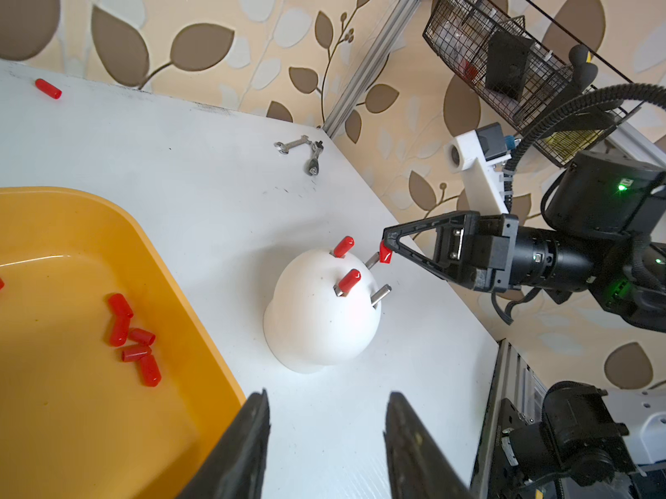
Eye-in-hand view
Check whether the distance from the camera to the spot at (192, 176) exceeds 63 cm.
no
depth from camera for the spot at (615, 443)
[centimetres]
34.5 cm
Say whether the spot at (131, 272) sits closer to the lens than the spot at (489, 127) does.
yes
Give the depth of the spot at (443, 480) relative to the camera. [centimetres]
6.1 cm
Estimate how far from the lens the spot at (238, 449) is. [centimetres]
6.8 cm
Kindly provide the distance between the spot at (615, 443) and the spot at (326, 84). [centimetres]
81.5 cm
